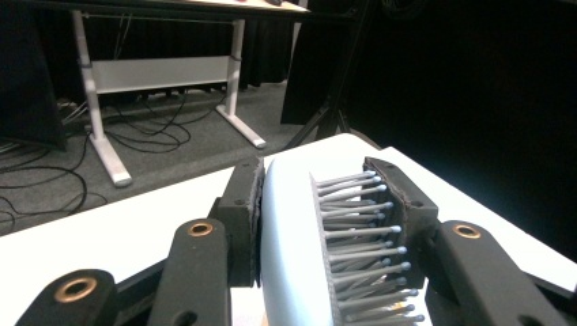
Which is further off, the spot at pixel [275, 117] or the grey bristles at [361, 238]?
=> the spot at pixel [275, 117]
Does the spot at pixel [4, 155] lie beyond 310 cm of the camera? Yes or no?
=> No
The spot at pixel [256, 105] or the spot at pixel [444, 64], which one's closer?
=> the spot at pixel [444, 64]
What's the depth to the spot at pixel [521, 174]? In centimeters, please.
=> 109.6 cm from the camera.
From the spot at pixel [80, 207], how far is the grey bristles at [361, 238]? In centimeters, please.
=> Roughly 133.7 cm.
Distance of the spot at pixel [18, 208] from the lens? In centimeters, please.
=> Around 107.9 cm.
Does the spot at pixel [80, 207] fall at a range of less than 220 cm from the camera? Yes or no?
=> Yes
